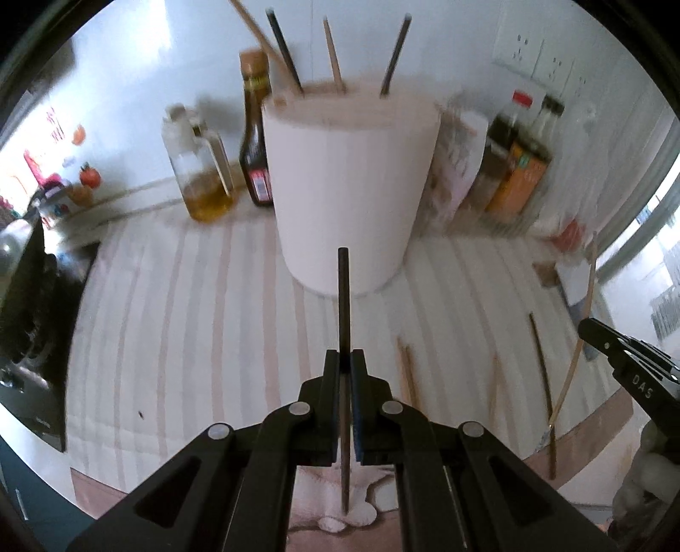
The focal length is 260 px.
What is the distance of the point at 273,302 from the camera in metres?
0.293

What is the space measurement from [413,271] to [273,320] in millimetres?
183

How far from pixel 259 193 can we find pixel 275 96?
177 mm

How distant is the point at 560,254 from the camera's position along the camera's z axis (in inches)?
14.38

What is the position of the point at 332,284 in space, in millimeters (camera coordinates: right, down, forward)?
(-11, -4, 275)

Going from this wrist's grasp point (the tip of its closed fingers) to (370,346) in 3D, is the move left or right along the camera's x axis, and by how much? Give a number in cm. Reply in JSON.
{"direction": "right", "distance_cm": 3.0}

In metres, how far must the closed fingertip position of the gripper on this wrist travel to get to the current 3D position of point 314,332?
0.153

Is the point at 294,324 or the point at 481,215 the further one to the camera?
the point at 481,215

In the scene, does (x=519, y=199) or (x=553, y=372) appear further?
(x=519, y=199)

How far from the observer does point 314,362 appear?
0.265 meters

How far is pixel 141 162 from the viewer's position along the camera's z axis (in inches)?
11.55

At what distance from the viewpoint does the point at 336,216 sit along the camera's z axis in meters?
0.191

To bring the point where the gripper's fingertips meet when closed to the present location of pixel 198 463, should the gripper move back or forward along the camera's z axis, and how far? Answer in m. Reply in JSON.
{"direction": "back", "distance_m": 0.081}

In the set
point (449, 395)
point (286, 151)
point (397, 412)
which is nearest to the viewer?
point (397, 412)

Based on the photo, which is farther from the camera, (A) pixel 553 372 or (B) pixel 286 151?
(A) pixel 553 372

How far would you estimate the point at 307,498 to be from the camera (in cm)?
18.8

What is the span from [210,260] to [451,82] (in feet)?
1.387

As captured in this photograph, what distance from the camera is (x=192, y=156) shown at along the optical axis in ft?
0.834

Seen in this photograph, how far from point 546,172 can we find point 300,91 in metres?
0.358

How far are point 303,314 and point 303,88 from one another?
0.236 metres

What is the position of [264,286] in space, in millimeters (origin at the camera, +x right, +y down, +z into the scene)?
(-95, -3, 302)

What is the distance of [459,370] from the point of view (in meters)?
0.268

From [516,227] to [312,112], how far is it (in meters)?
0.368

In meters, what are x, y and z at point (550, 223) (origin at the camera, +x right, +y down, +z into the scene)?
(0.340, -0.106, 0.319)

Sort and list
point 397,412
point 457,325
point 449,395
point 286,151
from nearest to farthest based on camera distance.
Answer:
point 397,412, point 286,151, point 449,395, point 457,325

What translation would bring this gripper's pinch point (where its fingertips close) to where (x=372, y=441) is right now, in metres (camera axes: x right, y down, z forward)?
(0.009, 0.009, -0.066)

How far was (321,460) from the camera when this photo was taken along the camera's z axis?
2.41 inches
